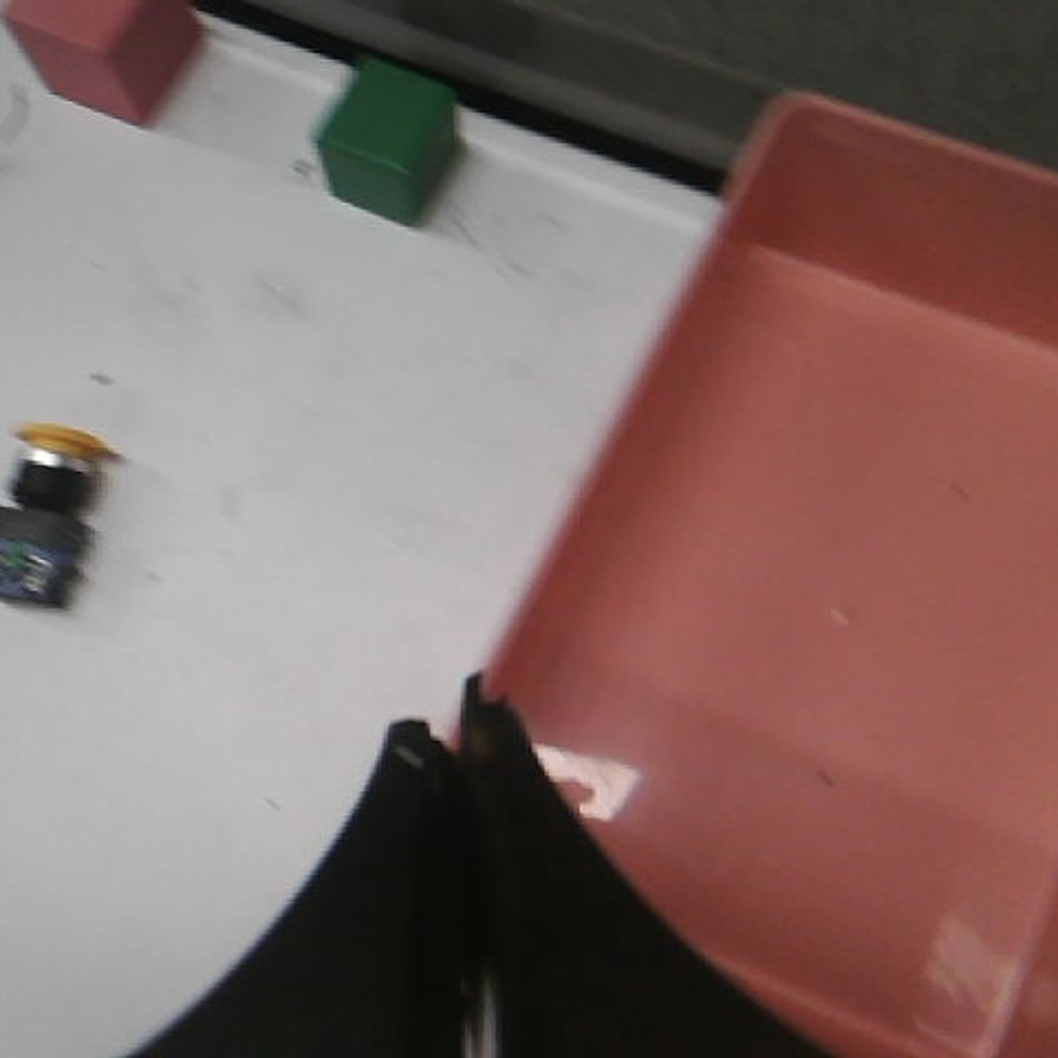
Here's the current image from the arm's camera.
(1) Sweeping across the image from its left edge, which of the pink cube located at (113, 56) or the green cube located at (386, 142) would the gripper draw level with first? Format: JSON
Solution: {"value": "the pink cube"}
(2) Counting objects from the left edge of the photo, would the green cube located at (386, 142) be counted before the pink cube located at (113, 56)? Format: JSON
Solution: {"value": "no"}
